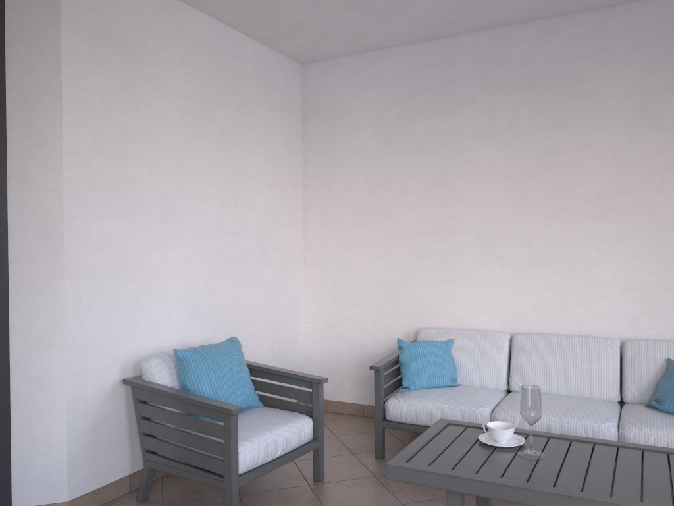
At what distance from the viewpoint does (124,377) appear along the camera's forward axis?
127 inches

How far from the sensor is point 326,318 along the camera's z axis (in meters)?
4.83

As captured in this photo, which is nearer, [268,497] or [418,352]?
[268,497]

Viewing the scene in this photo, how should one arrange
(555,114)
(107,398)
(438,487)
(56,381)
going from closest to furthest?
(438,487)
(56,381)
(107,398)
(555,114)

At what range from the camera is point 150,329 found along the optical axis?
3.40m

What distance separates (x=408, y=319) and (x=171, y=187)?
6.66 feet

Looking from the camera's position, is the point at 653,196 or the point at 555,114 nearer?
the point at 653,196

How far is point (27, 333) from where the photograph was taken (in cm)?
285

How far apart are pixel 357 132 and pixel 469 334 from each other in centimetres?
182

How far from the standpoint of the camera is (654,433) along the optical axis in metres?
3.00

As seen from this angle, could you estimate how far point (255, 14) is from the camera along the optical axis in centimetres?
386

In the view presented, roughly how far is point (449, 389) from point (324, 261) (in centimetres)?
156

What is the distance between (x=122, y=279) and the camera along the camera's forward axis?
10.6ft

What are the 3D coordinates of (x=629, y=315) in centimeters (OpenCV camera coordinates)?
(189, 40, 378)

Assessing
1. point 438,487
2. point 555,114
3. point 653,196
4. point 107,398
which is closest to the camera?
point 438,487

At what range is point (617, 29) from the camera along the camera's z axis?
379 cm

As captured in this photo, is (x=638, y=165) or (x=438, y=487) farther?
(x=638, y=165)

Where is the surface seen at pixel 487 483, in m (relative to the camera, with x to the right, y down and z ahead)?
(0.55, 0.85, 2.15)

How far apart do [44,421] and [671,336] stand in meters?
3.64

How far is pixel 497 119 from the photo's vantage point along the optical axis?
416 cm

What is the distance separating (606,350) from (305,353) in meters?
2.35

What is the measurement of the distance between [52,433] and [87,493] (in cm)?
39

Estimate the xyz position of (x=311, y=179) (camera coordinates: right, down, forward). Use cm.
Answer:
(-21, -61, 488)
